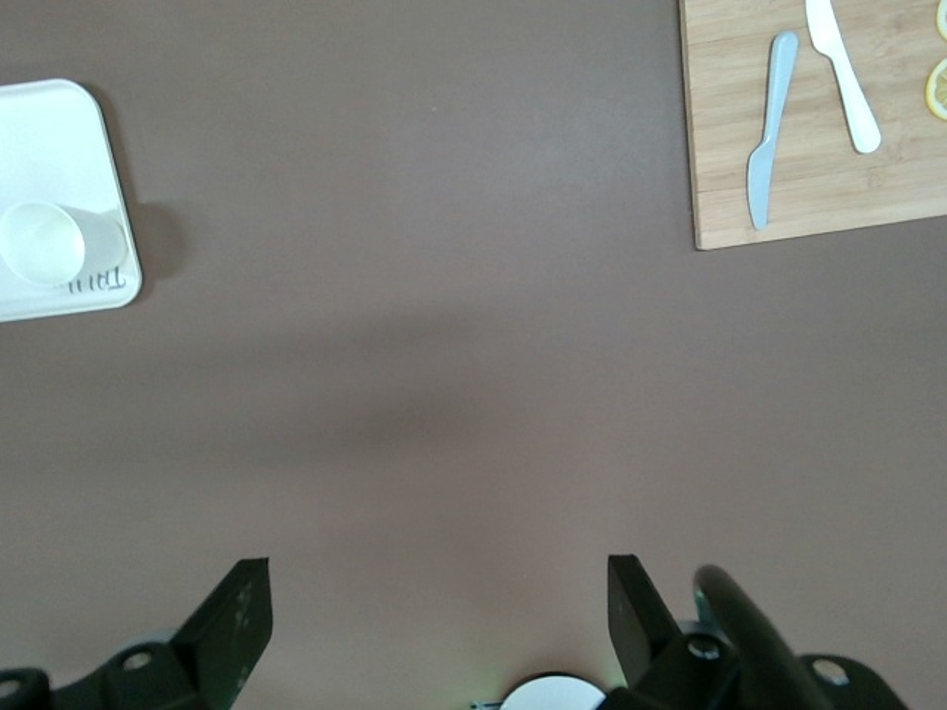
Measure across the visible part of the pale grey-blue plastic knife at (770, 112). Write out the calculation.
Physical size ~ 17.1 cm
Edges: (752, 221), (785, 32)
Size in pixels = sqrt((785 - 752)**2 + (221 - 32)**2) = 192 px
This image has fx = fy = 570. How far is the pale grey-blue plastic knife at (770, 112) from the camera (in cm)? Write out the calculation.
Depth = focal length * physical size / size in pixels = 570 * 17.1 / 192 = 50.8 cm
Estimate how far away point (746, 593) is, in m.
0.651
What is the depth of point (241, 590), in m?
0.131
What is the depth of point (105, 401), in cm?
62.5
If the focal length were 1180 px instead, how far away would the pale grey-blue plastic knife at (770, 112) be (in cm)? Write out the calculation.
Depth = focal length * physical size / size in pixels = 1180 * 17.1 / 192 = 105.1 cm
